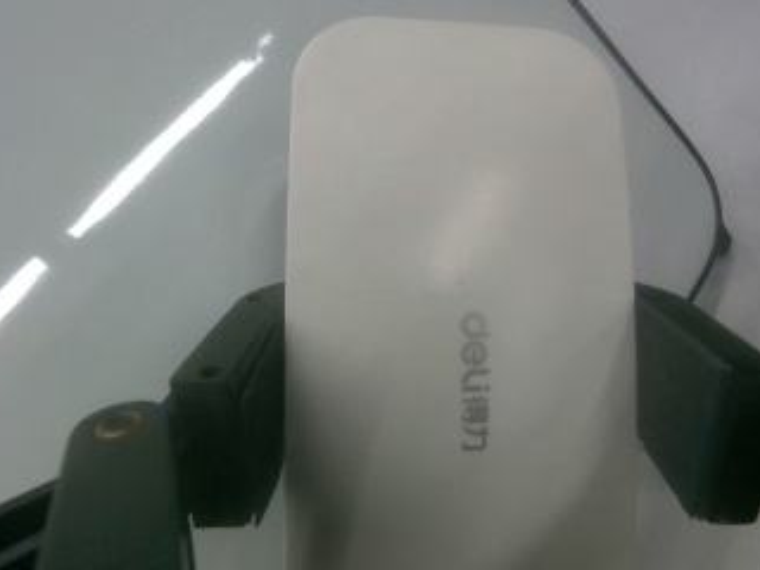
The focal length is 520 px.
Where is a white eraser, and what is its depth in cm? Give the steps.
Pixel: (461, 295)
Endpoints: (288, 294), (632, 294)
Size in pixels = 632 − 288 = 344 px
Real size ≈ 5.9 cm
Distance = focal length × real size ÷ size in pixels = 520 × 5.9 ÷ 344 = 8.9 cm
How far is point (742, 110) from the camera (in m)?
0.264
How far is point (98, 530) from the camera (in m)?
0.048
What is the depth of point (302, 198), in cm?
8.6
